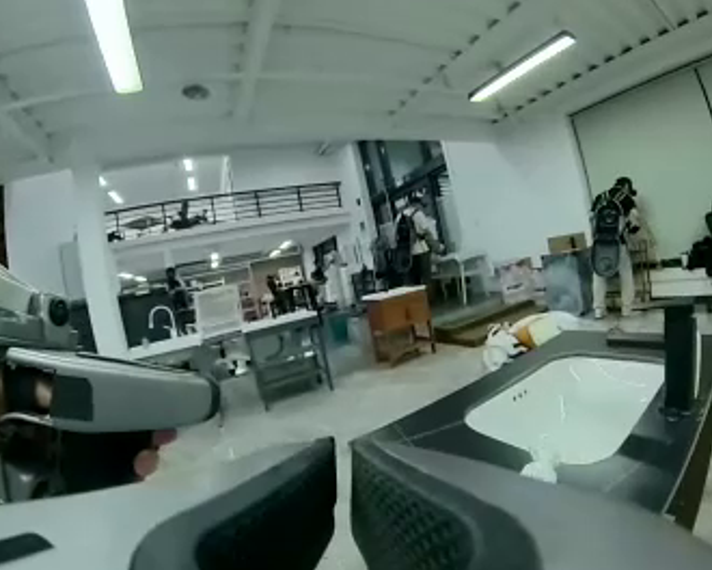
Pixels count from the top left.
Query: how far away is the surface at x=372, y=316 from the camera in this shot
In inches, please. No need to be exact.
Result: I'd say 148 inches.
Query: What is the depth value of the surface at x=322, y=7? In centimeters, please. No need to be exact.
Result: The depth is 201 centimeters.
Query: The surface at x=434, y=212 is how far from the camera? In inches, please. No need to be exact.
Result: 209 inches, roughly.
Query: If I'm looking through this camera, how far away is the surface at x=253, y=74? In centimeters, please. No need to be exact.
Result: Roughly 240 centimeters.
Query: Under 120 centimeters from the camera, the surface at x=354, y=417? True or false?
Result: False.
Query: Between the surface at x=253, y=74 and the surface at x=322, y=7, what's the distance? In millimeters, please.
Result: roughly 799 millimeters
